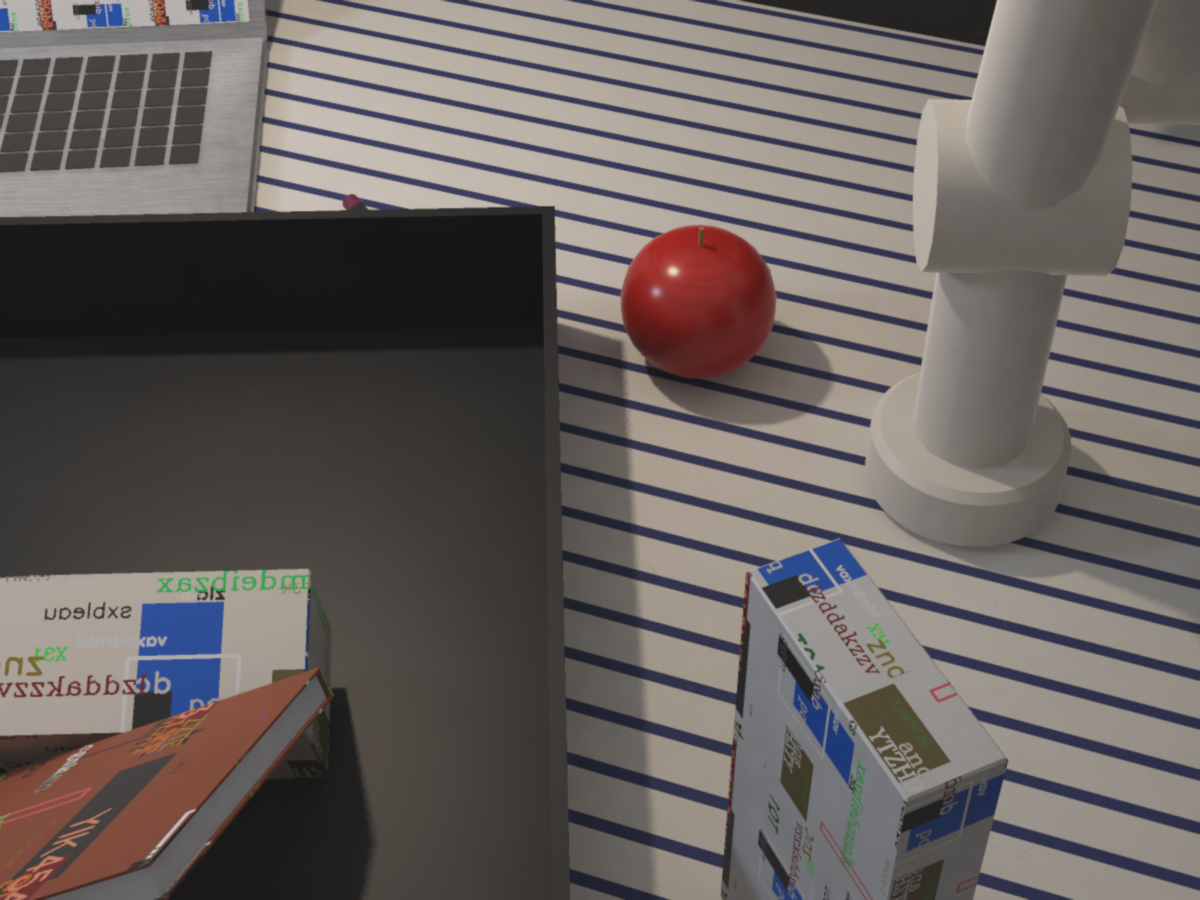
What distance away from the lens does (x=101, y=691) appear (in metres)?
0.707

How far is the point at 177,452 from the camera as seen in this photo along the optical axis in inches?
35.33

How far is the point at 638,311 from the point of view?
0.903 meters

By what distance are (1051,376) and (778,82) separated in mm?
284

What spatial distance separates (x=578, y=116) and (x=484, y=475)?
29.8 cm

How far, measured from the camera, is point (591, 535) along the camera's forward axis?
33.97 inches

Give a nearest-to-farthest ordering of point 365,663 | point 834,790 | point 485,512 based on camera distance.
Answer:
point 834,790
point 365,663
point 485,512

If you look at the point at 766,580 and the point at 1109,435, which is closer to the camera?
the point at 766,580

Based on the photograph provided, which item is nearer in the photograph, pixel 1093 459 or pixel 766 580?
pixel 766 580

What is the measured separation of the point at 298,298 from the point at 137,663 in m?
0.281

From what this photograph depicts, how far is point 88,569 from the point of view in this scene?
2.772 ft

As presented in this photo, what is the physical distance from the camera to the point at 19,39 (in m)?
1.127

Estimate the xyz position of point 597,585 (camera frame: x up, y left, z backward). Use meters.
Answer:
(-0.060, 0.001, -0.841)

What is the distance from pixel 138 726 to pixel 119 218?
305mm

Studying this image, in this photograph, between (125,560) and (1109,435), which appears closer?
(125,560)

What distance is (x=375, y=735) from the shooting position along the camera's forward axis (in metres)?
0.780

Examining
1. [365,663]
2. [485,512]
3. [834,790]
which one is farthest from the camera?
[485,512]

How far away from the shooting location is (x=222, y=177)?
1.037 metres

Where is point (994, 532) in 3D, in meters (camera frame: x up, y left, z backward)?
(-0.037, -0.177, -0.846)

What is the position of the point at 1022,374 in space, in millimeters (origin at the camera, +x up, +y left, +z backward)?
(32, -181, -806)

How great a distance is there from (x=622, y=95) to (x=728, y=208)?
0.123 m

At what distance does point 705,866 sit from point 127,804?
0.790 feet

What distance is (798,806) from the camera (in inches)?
24.27
